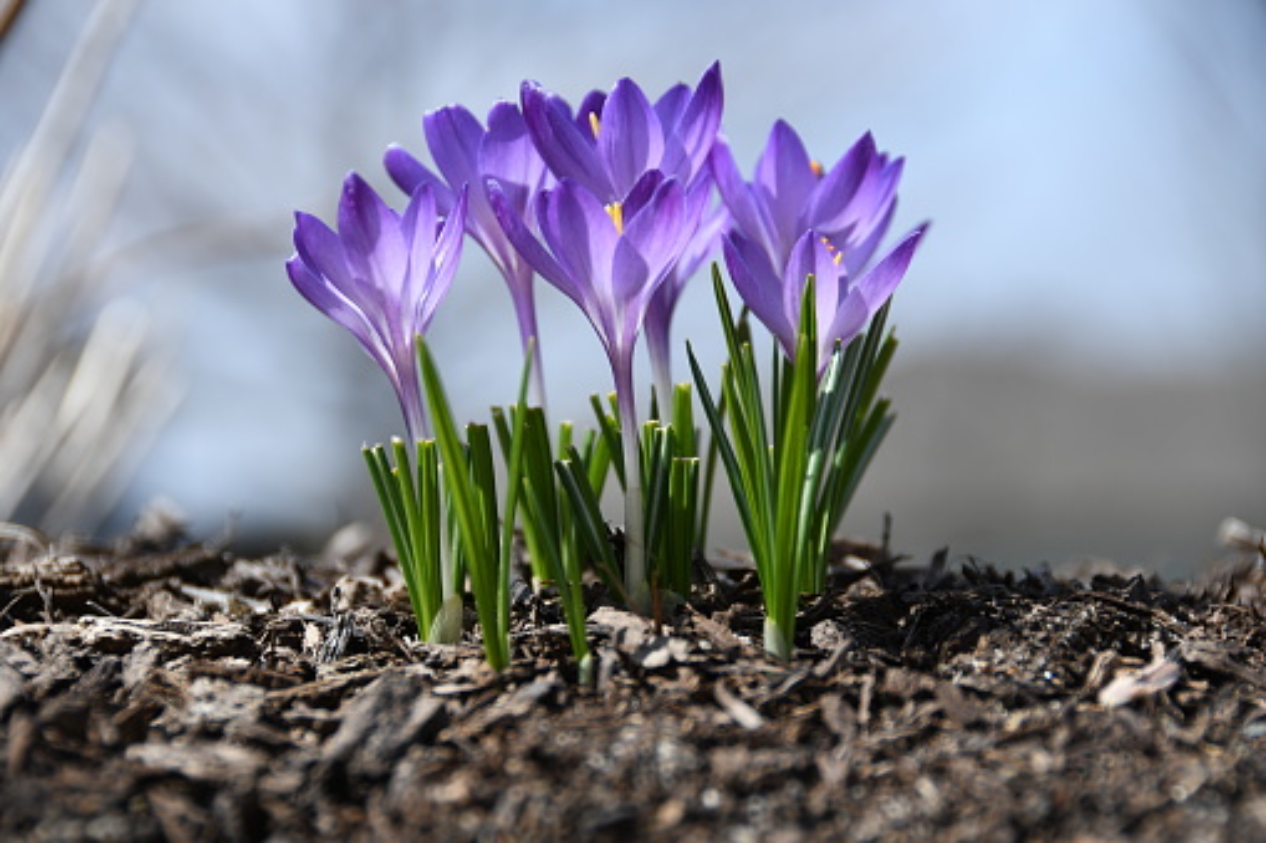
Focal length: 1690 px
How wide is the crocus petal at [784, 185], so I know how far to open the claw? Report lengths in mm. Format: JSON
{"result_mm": 13}
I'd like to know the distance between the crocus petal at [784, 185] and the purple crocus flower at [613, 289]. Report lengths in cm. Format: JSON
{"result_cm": 5.1}
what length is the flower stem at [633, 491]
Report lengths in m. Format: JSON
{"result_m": 0.052}
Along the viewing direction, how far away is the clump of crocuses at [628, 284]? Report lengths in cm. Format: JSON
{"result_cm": 32.8}
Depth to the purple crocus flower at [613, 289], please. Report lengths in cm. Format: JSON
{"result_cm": 33.0}
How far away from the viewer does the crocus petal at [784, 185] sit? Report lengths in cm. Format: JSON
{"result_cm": 35.8}
